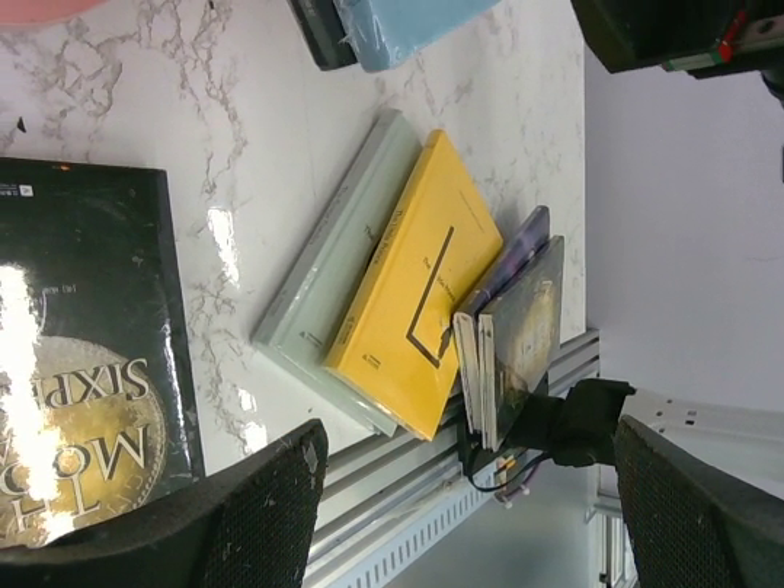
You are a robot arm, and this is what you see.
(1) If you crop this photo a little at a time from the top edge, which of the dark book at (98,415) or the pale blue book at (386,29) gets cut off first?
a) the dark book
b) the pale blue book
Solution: b) the pale blue book
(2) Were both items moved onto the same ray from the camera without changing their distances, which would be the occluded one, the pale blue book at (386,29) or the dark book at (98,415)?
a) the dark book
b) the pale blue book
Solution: a) the dark book
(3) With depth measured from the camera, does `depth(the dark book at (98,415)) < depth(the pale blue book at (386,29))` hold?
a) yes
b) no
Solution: b) no
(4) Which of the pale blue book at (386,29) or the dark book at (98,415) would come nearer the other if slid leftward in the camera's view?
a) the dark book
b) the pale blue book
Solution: b) the pale blue book
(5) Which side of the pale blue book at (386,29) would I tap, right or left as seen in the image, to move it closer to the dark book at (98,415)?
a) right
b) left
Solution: a) right
